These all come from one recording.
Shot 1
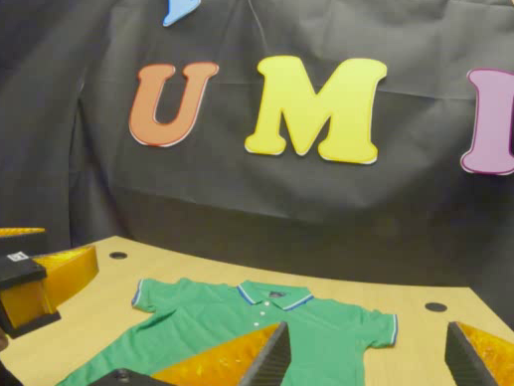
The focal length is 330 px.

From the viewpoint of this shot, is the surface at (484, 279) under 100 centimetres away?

Yes

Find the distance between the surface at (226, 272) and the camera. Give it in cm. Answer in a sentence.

That's 84.7 centimetres.

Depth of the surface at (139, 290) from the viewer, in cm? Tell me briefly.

Roughly 64.8 centimetres.

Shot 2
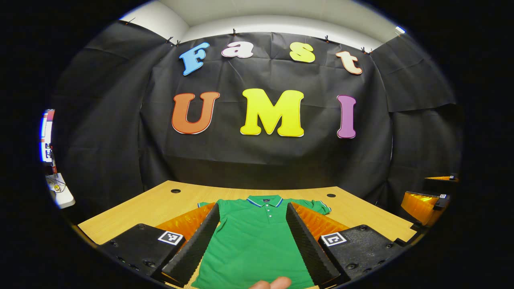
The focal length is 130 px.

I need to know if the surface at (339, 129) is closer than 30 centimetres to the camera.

No

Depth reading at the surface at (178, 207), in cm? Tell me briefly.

Roughly 42.1 centimetres.

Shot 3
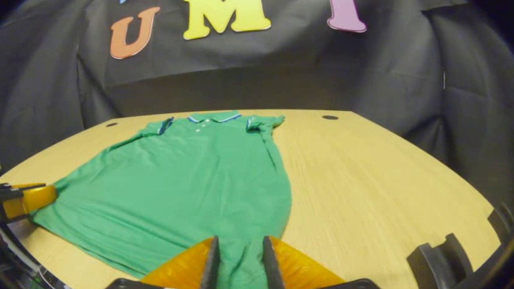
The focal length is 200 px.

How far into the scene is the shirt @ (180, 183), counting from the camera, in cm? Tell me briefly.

Maybe 24.9 centimetres.

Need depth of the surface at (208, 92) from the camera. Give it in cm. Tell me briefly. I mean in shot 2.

Estimated at 68.9 centimetres.

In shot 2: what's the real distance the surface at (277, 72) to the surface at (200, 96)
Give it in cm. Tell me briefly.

Somewhere around 50.8 centimetres.

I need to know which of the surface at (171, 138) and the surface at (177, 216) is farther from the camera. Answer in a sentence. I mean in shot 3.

It's the surface at (171, 138).

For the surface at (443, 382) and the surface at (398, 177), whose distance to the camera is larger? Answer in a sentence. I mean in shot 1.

My answer is the surface at (398, 177).

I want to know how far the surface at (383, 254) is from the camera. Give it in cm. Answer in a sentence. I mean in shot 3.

I'd say 12.3 centimetres.

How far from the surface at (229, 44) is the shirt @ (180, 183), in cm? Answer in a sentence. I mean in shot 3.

It comes to 62.7 centimetres.

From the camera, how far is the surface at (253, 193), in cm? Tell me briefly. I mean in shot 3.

22.9 centimetres from the camera.

